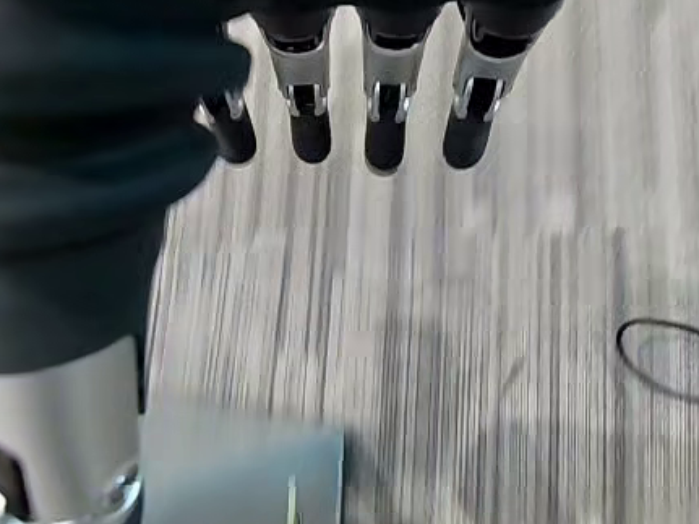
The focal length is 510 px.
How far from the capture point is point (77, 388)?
0.066 metres

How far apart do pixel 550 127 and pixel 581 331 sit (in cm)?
25.7

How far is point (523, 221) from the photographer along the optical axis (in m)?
0.652

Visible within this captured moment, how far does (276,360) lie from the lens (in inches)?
31.80

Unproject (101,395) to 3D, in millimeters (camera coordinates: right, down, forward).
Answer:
(-34, 18, 70)

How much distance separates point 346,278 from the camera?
0.766m

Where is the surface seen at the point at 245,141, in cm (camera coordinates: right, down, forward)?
(-3.4, -3.9, 16.7)

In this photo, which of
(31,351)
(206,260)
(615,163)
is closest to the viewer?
(31,351)

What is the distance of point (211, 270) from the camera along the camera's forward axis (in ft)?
2.974

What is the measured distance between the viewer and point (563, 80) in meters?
0.654

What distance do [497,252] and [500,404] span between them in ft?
0.630

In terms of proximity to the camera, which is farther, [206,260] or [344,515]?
[206,260]

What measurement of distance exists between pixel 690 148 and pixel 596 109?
112 millimetres

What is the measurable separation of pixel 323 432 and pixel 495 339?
0.860 feet

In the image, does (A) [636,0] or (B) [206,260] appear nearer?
(A) [636,0]

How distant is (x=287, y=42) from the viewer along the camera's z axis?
128 millimetres

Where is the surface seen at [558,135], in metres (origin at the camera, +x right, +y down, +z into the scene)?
(0.261, -0.158, 0.647)

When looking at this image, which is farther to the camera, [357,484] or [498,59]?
[357,484]

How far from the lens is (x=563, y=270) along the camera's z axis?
62.0 cm

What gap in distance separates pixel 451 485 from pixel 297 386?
0.267 metres

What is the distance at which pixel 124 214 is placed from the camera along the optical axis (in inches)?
2.36

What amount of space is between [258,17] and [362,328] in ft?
2.116

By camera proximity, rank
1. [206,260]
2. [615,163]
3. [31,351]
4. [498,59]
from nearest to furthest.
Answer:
[31,351]
[498,59]
[615,163]
[206,260]
